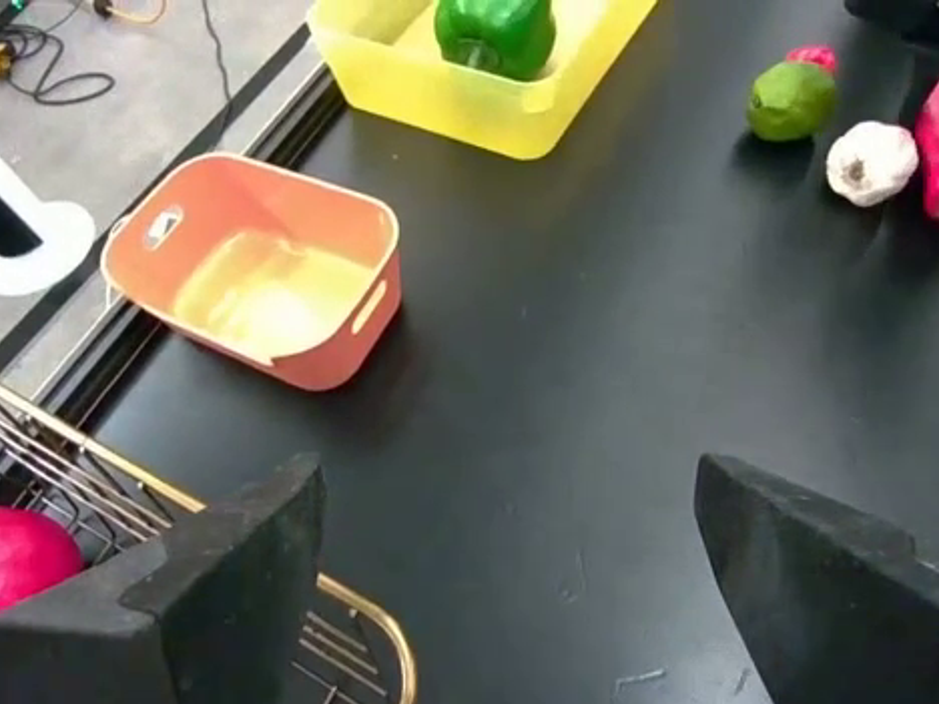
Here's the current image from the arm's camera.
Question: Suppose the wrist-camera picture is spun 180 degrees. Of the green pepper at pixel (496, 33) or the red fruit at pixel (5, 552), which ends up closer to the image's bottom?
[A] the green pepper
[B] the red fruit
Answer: [A] the green pepper

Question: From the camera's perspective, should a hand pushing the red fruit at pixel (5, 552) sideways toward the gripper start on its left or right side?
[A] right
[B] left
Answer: [B] left

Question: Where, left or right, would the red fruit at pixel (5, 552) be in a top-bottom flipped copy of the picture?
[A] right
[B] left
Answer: [B] left

